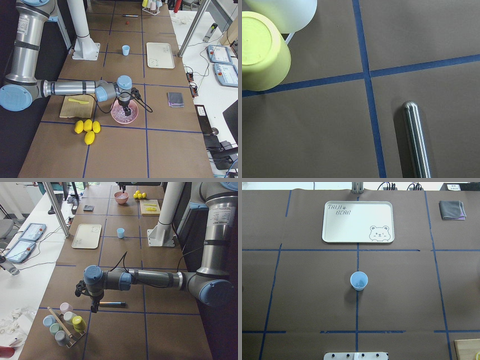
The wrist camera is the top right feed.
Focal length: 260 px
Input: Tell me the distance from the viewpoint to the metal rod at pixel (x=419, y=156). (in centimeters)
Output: Roughly 36.8 cm from the viewpoint.
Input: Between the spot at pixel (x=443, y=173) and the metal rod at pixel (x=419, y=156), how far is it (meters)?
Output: It comes to 0.052 m.
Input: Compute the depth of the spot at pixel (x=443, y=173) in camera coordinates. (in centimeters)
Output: Its depth is about 38.6 cm.
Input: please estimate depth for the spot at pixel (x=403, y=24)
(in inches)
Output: It's about 15.2 in away.
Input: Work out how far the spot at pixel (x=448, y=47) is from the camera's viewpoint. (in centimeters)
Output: I'd estimate 38.9 cm.
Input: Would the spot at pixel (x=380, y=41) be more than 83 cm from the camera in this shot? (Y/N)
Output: N
